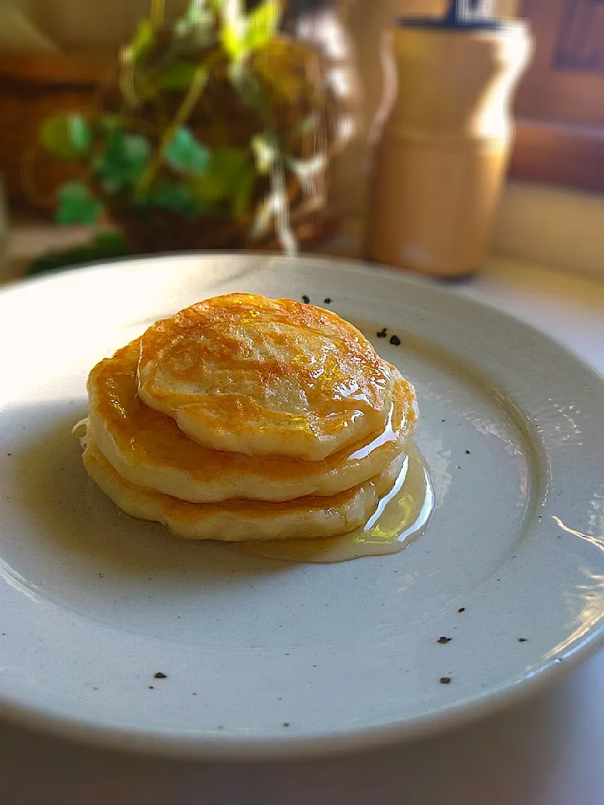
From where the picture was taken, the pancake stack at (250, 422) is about 361 mm away.
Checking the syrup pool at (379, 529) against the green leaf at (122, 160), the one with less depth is the syrup pool.
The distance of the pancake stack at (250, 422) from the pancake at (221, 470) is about 19 mm.
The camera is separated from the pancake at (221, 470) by 361 mm.
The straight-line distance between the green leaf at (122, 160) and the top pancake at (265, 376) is 250 mm.
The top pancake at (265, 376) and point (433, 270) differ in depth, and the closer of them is the top pancake at (265, 376).
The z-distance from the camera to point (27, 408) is 408 mm.
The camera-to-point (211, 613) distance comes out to 330 mm.
